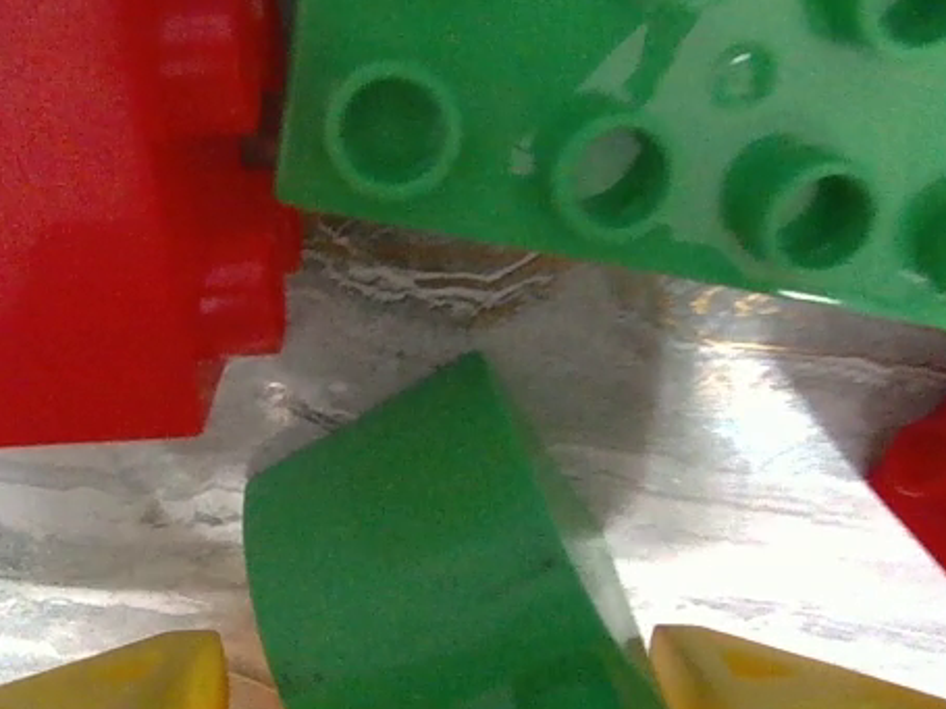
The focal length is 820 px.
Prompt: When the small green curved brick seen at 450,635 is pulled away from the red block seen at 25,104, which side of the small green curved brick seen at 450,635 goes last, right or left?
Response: left

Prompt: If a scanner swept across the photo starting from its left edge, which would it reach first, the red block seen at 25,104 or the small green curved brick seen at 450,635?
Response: the red block

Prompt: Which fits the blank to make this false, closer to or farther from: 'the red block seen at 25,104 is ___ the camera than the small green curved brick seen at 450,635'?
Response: farther from

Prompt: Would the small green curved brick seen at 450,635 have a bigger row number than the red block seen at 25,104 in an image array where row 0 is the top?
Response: yes

